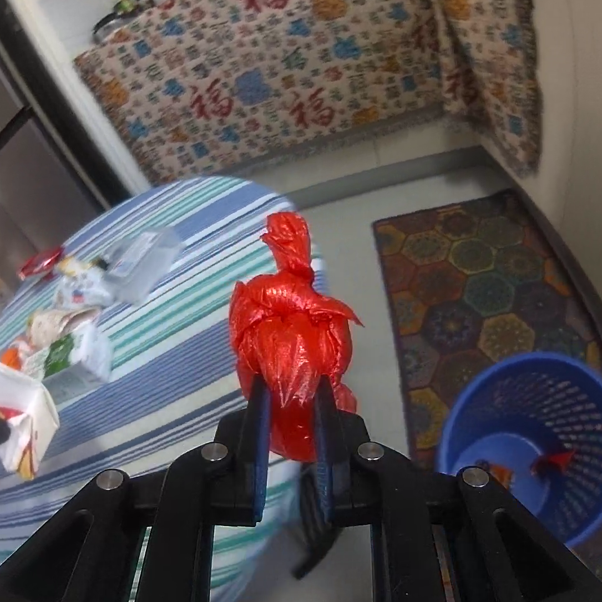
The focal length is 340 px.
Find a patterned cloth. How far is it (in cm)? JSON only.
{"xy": [329, 36], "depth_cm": 66.0}
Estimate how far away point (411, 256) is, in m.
0.842
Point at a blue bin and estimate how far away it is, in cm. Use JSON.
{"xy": [529, 407], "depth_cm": 41.3}
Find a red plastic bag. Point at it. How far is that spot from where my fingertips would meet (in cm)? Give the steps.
Where the fingertips would meet: at (290, 391), depth ≈ 12.9 cm
Red plastic bag: at (289, 334), depth ≈ 12.1 cm
Forward = object depth - fingertip depth = 12.1 - 12.9 = -0.8 cm
Right of the fingertips ≈ 0.0 cm
Down from the fingertips ≈ -2.3 cm
Total distance = √(forward² + right² + down²) = √((-0.8)² + 0.0² + (-2.3)²) = 2.4 cm
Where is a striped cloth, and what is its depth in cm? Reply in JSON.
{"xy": [166, 397], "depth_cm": 24.2}
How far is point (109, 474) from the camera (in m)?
0.066
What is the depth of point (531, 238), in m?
0.723
